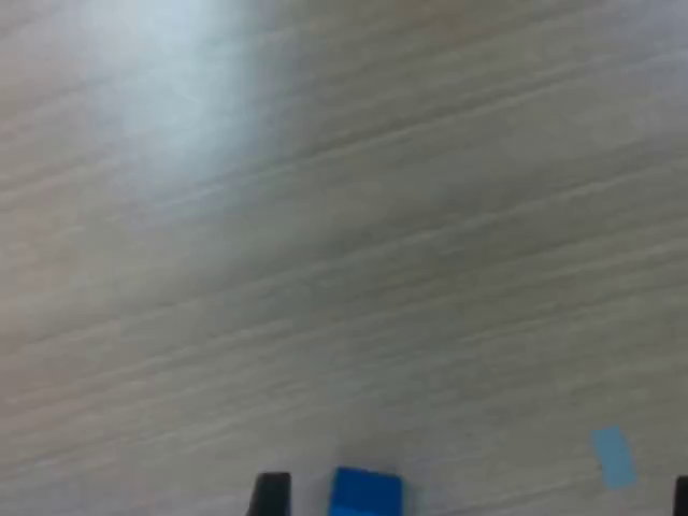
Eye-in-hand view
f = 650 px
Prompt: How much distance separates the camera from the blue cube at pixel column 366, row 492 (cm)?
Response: Around 23.3 cm.

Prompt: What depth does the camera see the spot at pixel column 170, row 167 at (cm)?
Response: Around 23.4 cm.

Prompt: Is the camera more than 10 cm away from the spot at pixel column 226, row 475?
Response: Yes.

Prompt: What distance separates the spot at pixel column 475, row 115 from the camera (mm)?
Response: Around 223 mm.

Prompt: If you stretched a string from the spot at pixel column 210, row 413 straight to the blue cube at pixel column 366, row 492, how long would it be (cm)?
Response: Around 6.5 cm.

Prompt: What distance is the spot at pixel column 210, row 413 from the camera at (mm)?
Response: Around 248 mm.

